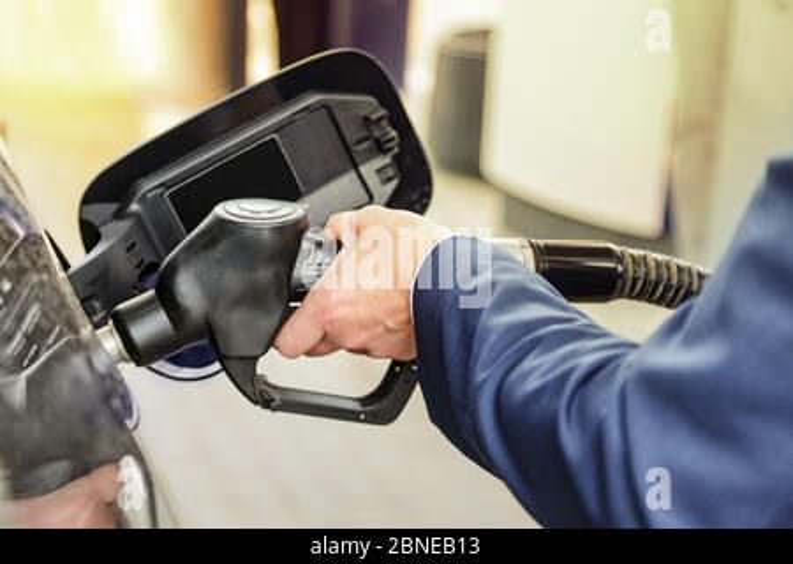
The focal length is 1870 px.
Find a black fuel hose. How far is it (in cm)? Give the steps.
Position in the image: (608, 272)
Edge pixels: (492, 242), (702, 288)
Span in pixels = sqrt((702 - 492)^2 + (288 - 242)^2) = 215 px
Physical span ≈ 14.0 cm
Distance from the camera = focal length * physical span / span in pixels = 1870 * 14.0 / 215 = 121.8 cm
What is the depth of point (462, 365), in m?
1.098
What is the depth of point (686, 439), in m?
1.000
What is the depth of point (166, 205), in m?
1.220
